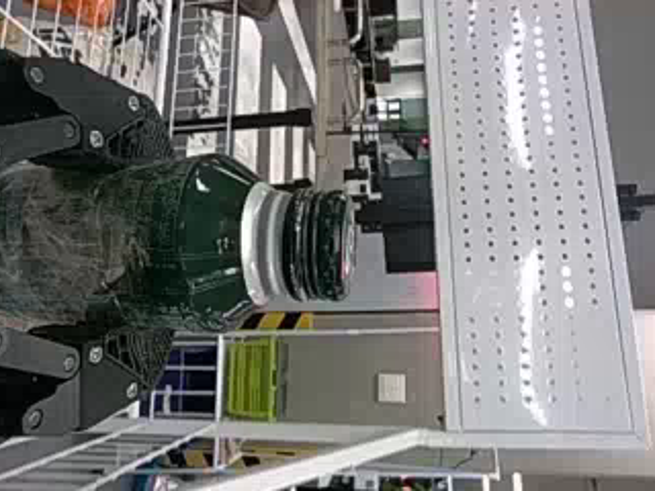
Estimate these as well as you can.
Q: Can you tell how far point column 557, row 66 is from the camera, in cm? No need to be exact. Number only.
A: 51
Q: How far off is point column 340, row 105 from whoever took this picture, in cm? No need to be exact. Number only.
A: 794
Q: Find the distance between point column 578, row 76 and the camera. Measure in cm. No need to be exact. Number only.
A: 50
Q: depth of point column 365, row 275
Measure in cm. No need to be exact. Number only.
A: 220
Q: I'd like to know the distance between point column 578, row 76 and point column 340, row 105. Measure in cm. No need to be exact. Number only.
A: 779
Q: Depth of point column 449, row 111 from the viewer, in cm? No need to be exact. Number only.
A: 51
